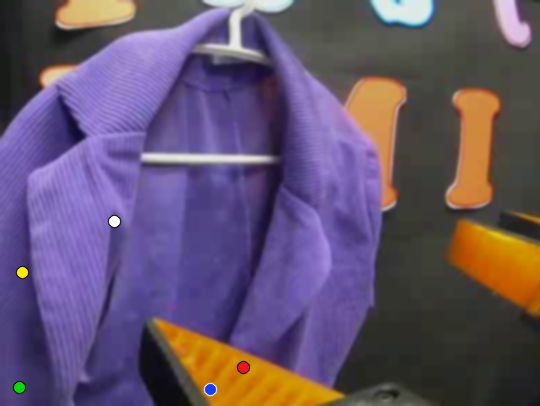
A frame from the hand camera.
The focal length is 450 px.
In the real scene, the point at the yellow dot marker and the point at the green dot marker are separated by 3.5 in, point to point.
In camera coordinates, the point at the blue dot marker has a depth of 4.4 in.
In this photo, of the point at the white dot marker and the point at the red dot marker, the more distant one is the point at the white dot marker.
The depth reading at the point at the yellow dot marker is 8.7 in.
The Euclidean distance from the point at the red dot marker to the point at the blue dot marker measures 0.6 in.
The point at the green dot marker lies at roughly 8.9 in from the camera.
